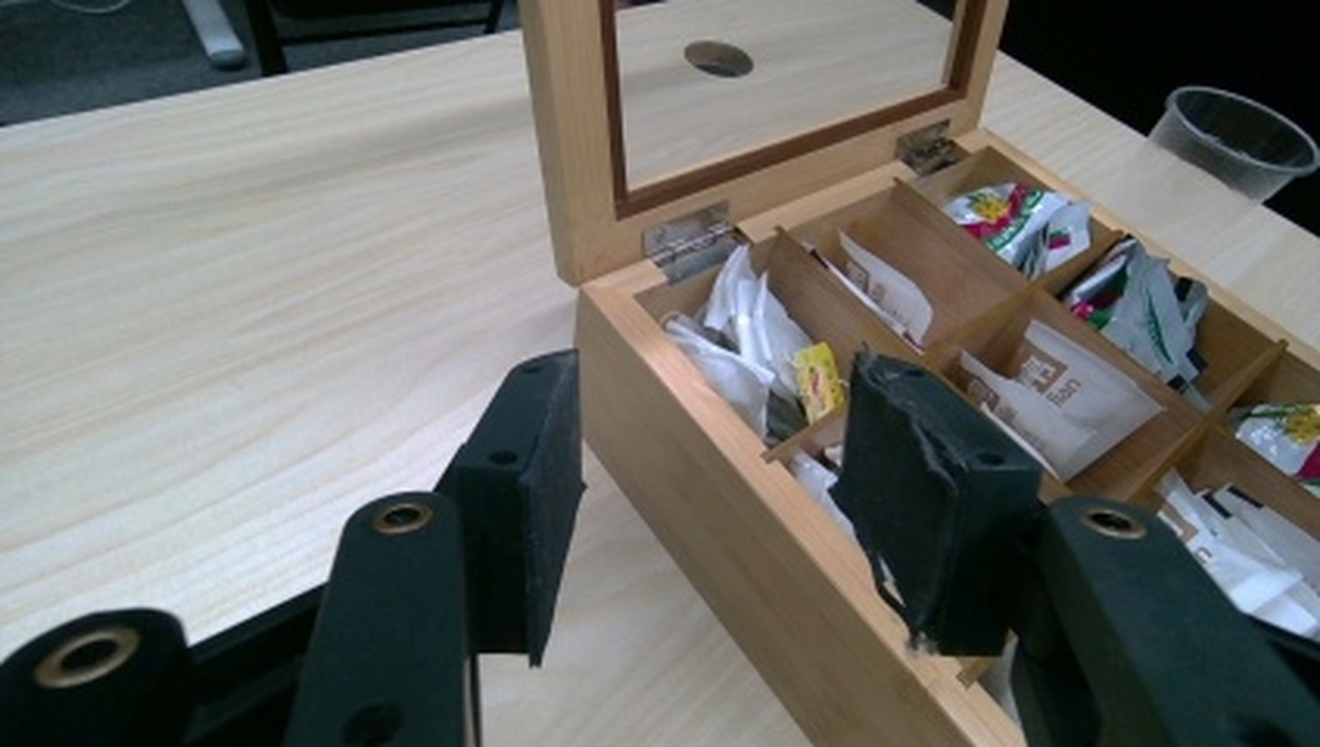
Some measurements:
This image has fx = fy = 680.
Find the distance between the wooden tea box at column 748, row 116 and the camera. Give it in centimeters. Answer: About 24.2 centimeters
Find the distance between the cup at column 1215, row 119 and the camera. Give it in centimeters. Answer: About 34.1 centimeters
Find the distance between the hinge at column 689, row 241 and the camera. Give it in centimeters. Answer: About 23.5 centimeters
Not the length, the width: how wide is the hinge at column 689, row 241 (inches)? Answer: About 0.7 inches
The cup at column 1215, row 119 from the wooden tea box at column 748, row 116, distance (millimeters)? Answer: About 272 millimeters
